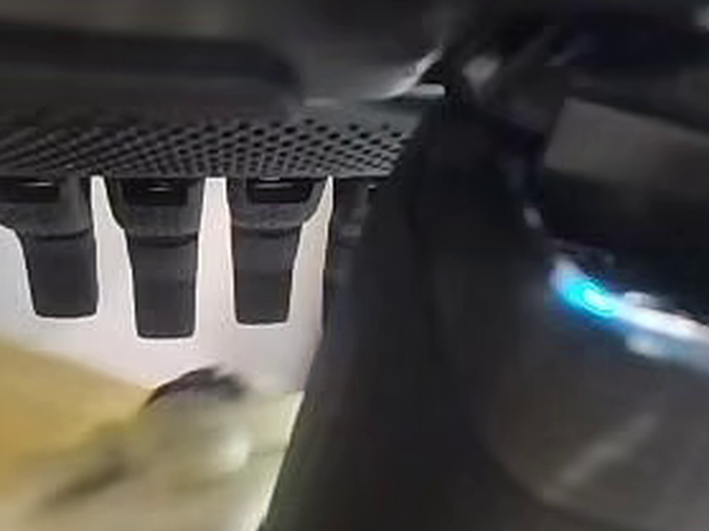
Measured from the camera, the spot at pixel (669, 450) is 2 inches away.
Taking depth into account, the spot at pixel (156, 463) and the spot at pixel (6, 115) are 3 inches apart.
Out of the spot at pixel (24, 100) and the spot at pixel (156, 463), closest to the camera is the spot at pixel (24, 100).
From the viewpoint of this photo, the spot at pixel (336, 402) is 3 inches away.
Along the camera's viewing axis, the spot at pixel (6, 115) is 3 inches out.
